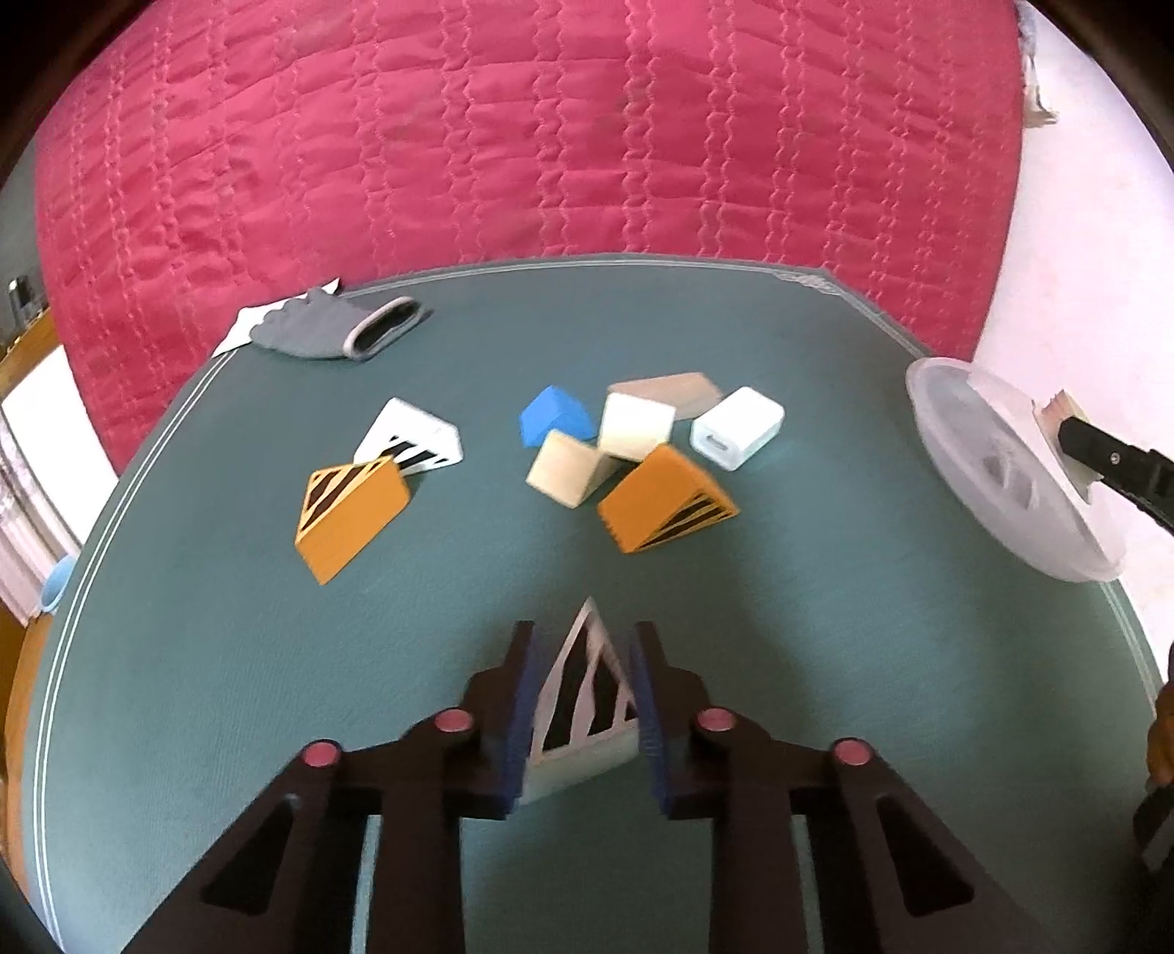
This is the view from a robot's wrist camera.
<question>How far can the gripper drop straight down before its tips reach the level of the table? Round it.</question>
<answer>~3 centimeters</answer>
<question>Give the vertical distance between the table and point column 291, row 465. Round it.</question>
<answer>~0 centimeters</answer>
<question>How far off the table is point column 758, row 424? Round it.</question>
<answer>~2 centimeters</answer>
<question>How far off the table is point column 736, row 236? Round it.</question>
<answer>~3 centimeters</answer>
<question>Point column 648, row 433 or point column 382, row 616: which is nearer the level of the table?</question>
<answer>point column 382, row 616</answer>
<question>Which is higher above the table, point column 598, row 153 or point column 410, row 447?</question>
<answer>point column 598, row 153</answer>
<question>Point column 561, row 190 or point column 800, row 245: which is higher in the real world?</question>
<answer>point column 561, row 190</answer>
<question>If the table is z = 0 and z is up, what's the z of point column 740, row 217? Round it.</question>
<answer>~6 centimeters</answer>
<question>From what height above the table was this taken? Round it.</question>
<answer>~15 centimeters</answer>
